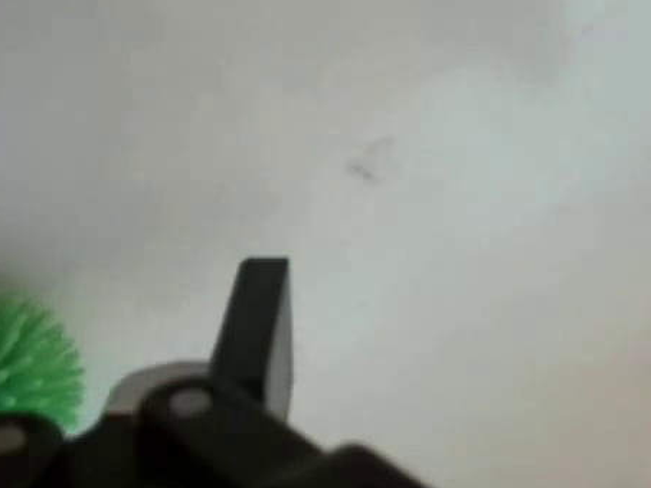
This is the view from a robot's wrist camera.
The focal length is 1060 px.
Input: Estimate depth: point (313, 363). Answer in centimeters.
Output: 23.6 centimeters
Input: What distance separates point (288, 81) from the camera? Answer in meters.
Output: 0.207 meters
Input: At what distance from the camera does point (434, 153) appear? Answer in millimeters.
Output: 217 millimeters
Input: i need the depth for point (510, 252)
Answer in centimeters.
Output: 23.0 centimeters
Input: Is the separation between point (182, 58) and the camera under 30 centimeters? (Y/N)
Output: Y
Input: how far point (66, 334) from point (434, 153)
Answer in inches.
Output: 3.3 inches
